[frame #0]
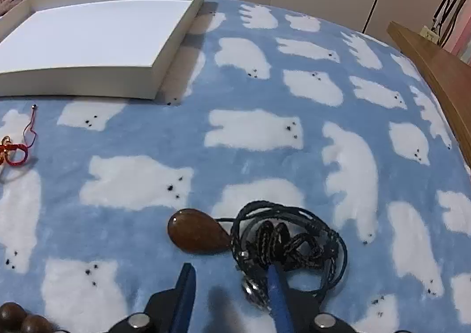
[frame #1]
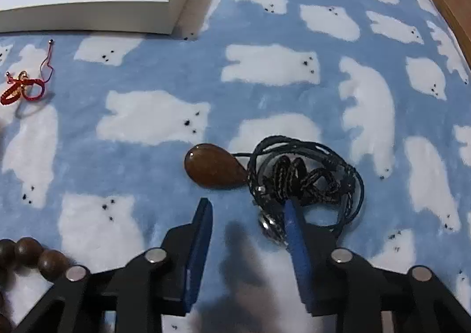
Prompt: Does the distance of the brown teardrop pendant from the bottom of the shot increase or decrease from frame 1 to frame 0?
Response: Decrease

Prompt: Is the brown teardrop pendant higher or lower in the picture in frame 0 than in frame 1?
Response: Lower

